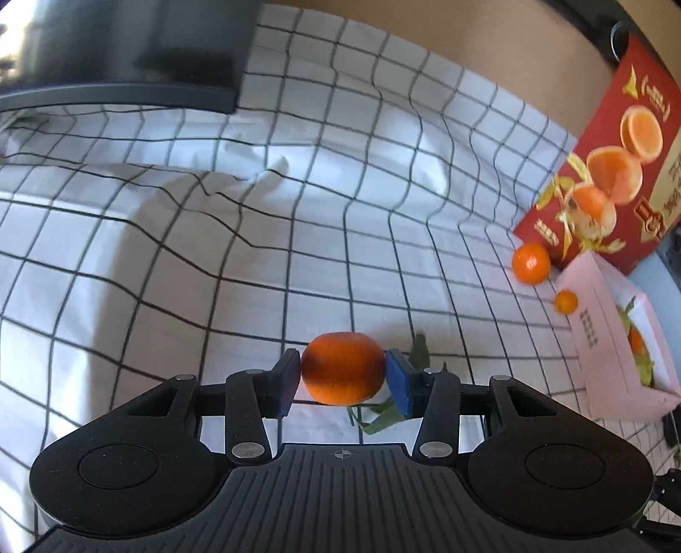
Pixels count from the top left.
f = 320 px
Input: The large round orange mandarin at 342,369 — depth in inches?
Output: About 5.2in.
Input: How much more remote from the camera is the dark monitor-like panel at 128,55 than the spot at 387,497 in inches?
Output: Just about 3.7in.
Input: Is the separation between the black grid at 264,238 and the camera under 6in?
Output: no
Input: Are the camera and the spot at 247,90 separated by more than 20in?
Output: no
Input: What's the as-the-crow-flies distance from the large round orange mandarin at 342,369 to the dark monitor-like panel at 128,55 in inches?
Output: roughly 9.5in
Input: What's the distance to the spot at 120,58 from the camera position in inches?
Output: About 5.5in.
